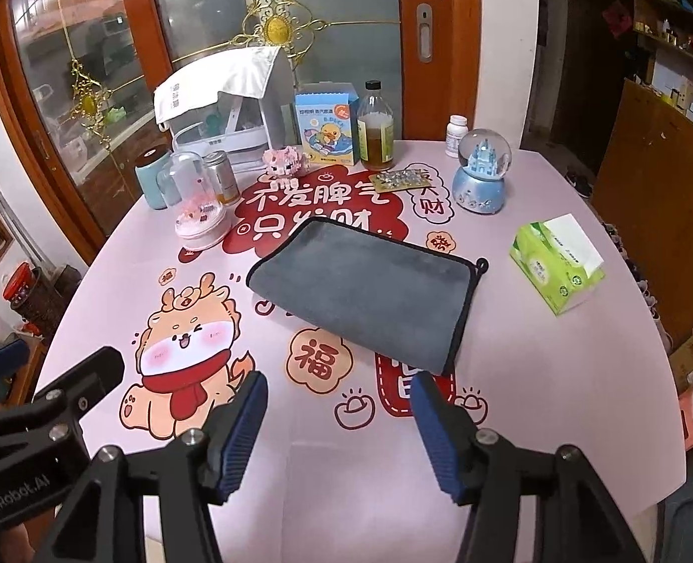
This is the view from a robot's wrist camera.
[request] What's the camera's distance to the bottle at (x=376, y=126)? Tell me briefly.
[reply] The bottle at (x=376, y=126) has a depth from the camera of 556mm.
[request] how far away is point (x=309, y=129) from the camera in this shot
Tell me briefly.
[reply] The distance from the camera to point (x=309, y=129) is 617mm.
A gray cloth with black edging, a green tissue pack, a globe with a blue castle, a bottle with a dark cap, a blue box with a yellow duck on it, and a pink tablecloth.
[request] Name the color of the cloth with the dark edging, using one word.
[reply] Gray
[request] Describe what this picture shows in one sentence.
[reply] Black robotic gripper arms reach toward a gray cloth with black edging lying on a table with a pink, cartoon-printed cover, with various household items around it.
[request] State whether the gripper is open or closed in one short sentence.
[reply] The gripper is open.
